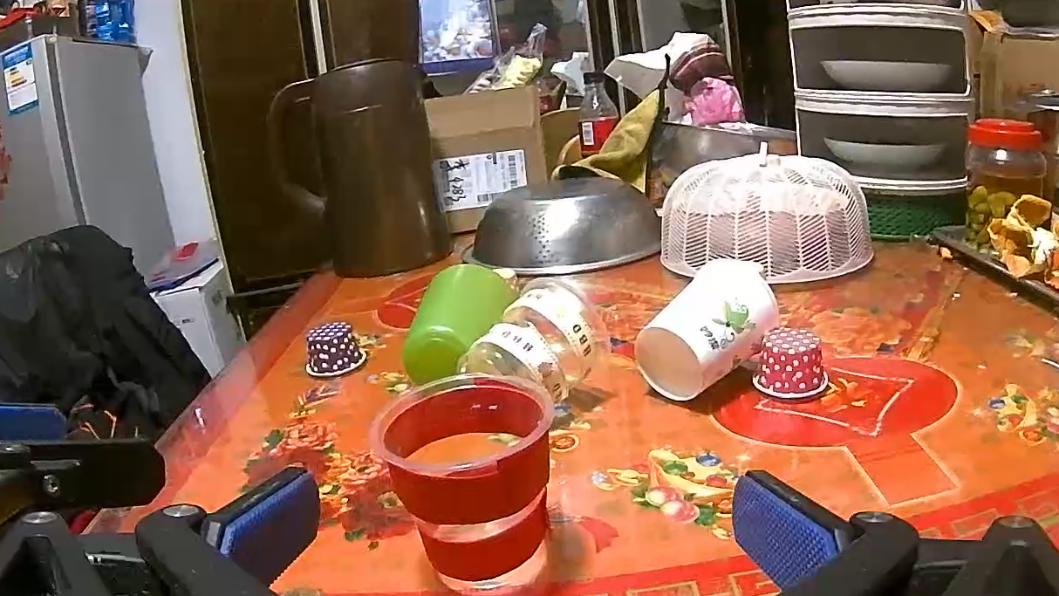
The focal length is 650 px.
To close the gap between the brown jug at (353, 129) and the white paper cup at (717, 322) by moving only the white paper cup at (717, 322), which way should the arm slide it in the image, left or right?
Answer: left
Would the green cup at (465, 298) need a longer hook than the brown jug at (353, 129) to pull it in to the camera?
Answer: no
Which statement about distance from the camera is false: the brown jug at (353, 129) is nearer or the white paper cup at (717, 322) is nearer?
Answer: the brown jug is nearer
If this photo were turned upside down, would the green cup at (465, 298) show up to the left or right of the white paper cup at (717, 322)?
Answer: right
